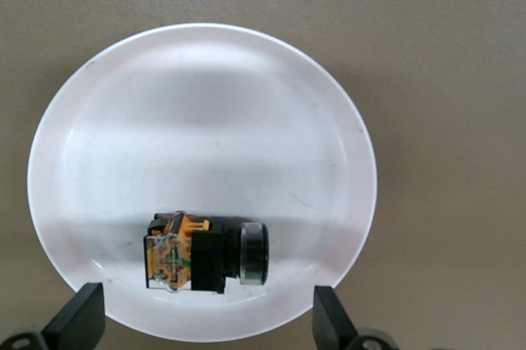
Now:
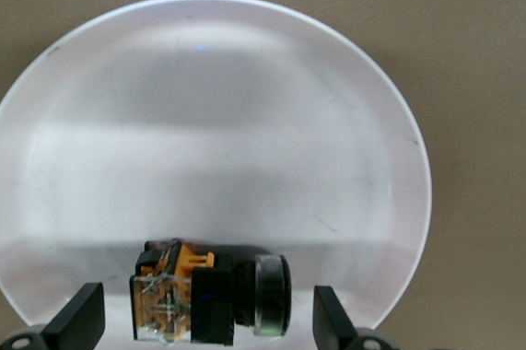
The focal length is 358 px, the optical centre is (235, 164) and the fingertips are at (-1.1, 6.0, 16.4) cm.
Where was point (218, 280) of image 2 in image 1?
[212, 241]
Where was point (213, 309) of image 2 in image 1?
[208, 263]
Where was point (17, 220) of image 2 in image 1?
[56, 195]
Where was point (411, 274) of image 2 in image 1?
[363, 239]
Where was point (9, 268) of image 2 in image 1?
[51, 233]
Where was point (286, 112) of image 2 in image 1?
[264, 110]
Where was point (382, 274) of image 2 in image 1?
[343, 239]
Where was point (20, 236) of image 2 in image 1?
[59, 207]
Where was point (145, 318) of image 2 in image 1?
[155, 270]
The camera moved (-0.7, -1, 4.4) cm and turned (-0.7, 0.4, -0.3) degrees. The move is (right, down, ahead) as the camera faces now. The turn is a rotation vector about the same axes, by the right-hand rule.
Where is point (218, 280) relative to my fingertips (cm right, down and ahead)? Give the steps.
Same point in image 1: (212, 241)
Lens distortion: small
Corrected for the turn = (212, 241) rotated by (0.7, -0.4, 0.3) degrees = (209, 236)
Disparity in y = 236 - 280 = -44 px
Pixels from centre = 236 - 164 = 72 px
Depth = (focal length * move down - pixels from centre * move ahead) / disparity = (358 * (-1) - 72 * 4.4) / (-44) = (-358 - 316.8) / (-44) = -674.8 / (-44) = 15.3 cm
Right of the camera = (x - centre x) * depth / focal length = (218 - 235) * 15.3 / 358 = -0.7 cm
Down from the camera = (y - centre y) * depth / focal length = (280 - 164) * 15.3 / 358 = 5.0 cm
From the fingertips = (right, down, depth) - fingertips = (-0.7, 5.0, 15.3) - (-1.1, 6.0, 16.4) = (0.4, -1.0, -1.1) cm
Would closing now pinch that exact spot? maybe
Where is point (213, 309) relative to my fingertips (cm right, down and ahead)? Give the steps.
Same point in image 1: (208, 263)
Lens distortion: small
Corrected for the turn = (208, 263) rotated by (0.7, -0.4, 0.3) degrees = (205, 258)
Disparity in y = 258 - 309 = -51 px
Pixels from centre = 258 - 164 = 94 px
Depth = (focal length * move down - pixels from centre * move ahead) / disparity = (358 * (-1) - 94 * 4.4) / (-51) = (-358 - 413.6) / (-51) = -771.6 / (-51) = 15.1 cm
Right of the camera = (x - centre x) * depth / focal length = (213 - 235) * 15.1 / 358 = -0.9 cm
Down from the camera = (y - centre y) * depth / focal length = (309 - 164) * 15.1 / 358 = 6.1 cm
From the fingertips = (right, down, depth) - fingertips = (-0.9, 6.1, 15.1) - (-1.1, 6.0, 16.4) = (0.2, 0.1, -1.3) cm
Would closing now pinch that exact spot? yes
